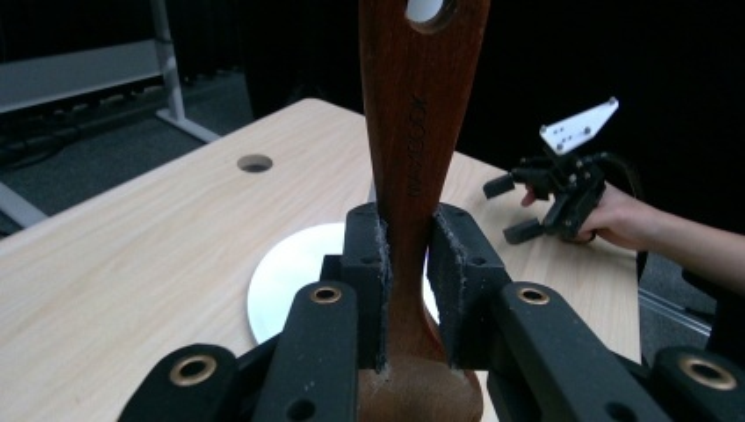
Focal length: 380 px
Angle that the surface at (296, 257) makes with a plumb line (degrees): 83
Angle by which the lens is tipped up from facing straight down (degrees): 52
